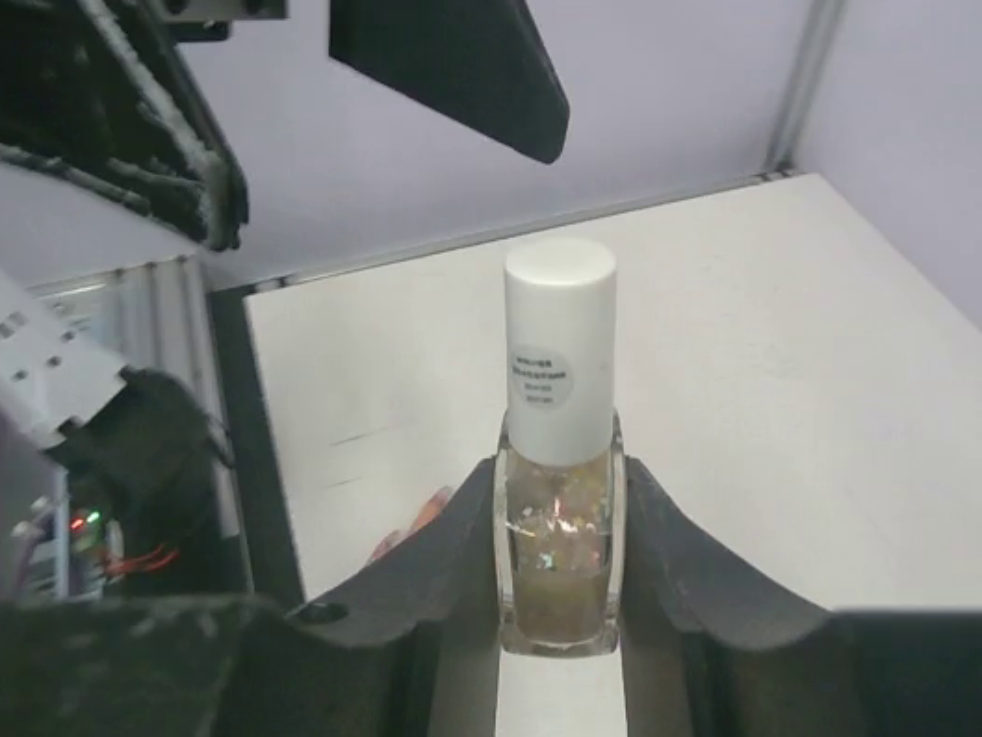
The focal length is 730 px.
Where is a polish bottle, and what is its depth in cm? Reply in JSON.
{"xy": [559, 505], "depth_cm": 10.8}
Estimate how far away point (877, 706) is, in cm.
3.1
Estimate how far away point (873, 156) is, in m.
0.83
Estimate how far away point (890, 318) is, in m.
0.76
